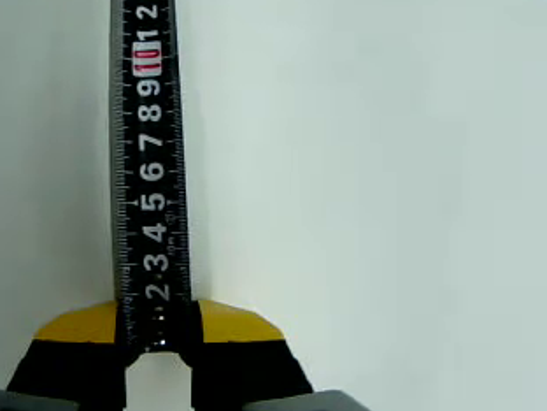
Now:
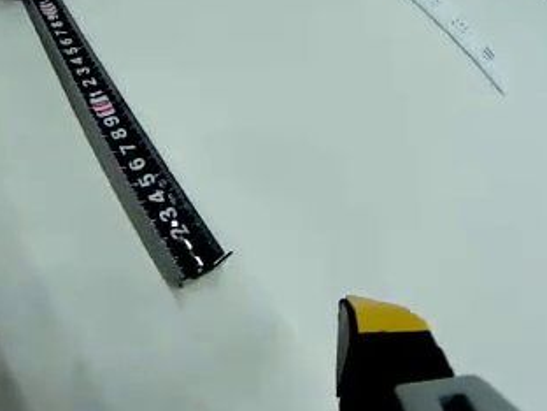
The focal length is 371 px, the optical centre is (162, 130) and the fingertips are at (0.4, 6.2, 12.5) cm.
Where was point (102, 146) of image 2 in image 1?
[117, 112]
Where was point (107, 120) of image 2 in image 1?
[144, 84]
